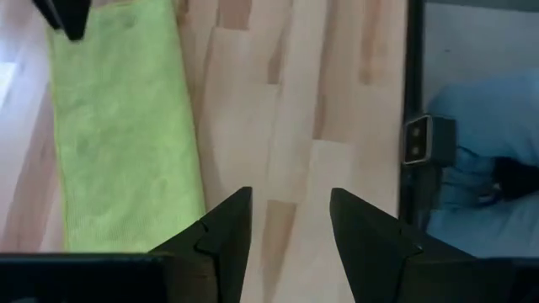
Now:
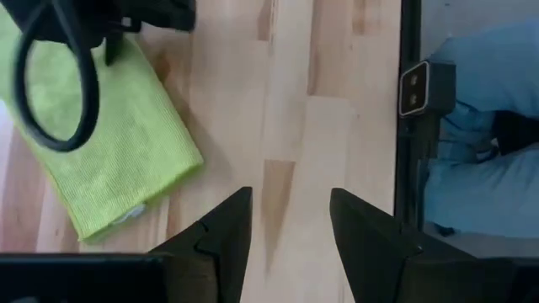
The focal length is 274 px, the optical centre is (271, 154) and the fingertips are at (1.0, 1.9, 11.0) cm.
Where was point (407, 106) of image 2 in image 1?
[409, 155]
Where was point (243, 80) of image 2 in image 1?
[251, 121]
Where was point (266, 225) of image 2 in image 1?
[265, 269]
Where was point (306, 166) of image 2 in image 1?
[309, 208]
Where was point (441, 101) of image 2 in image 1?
[443, 153]
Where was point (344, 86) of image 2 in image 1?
[349, 132]
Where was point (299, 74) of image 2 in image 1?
[305, 118]
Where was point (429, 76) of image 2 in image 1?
[431, 129]
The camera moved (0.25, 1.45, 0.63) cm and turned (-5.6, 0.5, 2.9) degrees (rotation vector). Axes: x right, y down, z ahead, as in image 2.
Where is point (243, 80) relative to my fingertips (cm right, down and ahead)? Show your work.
In image 1: (251, 121)
Lens distortion: small
With the camera's turn undone = (251, 121) rotated by (5.6, -0.5, -2.9) degrees = (246, 95)
Disparity in y = 95 - 80 = 15 px
Pixels from centre = 95 - 154 = -59 px
Depth = (focal length * move down - pixels from centre * move ahead) / disparity = (274 * 1.45 - (-59) * 0.63) / 15 = (397.3 - (-37.17)) / 15 = 434.47 / 15 = 29.0 cm
Right of the camera = (x - centre x) * depth / focal length = (243 - 271) * 29.0 / 274 = -3.0 cm
Down from the camera = (y - centre y) * depth / focal length = (80 - 154) * 29.0 / 274 = -7.8 cm
Offset = (right, down, depth) - fingertips = (-3.0, -7.8, 29.0) - (1.0, 1.9, 11.0) = (-4.0, -9.7, 18.0) cm
Between the fingers? no
